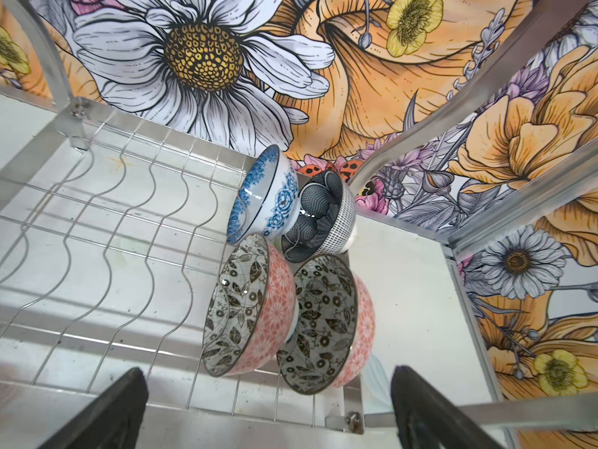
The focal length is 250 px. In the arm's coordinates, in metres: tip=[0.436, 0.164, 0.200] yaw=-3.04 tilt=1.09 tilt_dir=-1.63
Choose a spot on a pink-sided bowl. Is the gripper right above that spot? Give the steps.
Pink-sided bowl: pixel (362, 345)
Spot straight below the gripper: (210, 406)
Error right in the image ~ 0.095 m
Error up in the image ~ 0.032 m
Image right, in the arm's axes = (cos(yaw), sin(yaw)) = (cos(-3.04), sin(-3.04)) = (-0.995, -0.101)
Image up, in the arm's axes = (-sin(yaw), cos(yaw)) = (0.101, -0.995)
Move = error right * image right + error up * image up = 0.095 * (-0.995, -0.101) + 0.032 * (0.101, -0.995) = (-0.091, -0.041) m
New position = tip + move = (0.436, 0.164) + (-0.091, -0.041) = (0.345, 0.123) m
Length of the move = sqrt((-0.091)**2 + (-0.041)**2) = 0.100 m
Lined up (within 0.02 m)? 0.100 >= 0.02, so no
